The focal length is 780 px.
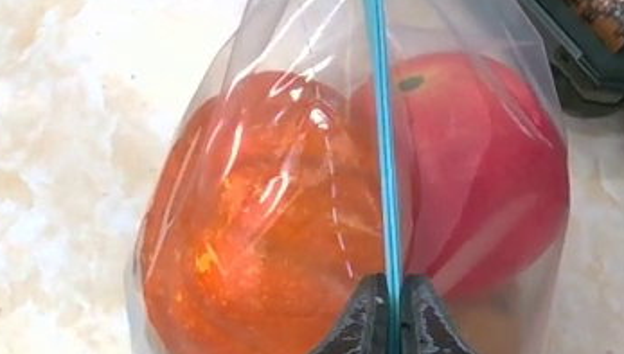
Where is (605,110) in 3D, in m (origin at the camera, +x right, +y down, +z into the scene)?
(0.138, -0.031, 0.352)

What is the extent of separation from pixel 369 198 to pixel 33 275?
230mm

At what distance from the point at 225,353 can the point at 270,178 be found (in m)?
0.041

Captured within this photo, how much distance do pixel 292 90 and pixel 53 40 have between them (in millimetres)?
245

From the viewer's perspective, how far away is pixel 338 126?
0.179 metres

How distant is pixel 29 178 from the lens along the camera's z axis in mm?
371

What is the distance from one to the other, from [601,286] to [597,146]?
0.235ft

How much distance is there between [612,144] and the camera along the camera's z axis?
0.377 m

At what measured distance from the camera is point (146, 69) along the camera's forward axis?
1.278 ft

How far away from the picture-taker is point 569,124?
380mm

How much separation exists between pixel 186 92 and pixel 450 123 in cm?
21.1

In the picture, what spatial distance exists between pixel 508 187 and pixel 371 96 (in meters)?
0.050

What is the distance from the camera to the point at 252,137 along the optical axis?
0.605 feet

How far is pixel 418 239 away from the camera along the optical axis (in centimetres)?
18.4

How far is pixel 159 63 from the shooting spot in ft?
1.282

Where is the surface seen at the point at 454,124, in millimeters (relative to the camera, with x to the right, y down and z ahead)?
(37, -13, 199)

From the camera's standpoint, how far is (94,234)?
0.363m

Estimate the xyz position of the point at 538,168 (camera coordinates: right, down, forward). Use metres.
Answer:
(0.064, -0.003, 0.212)
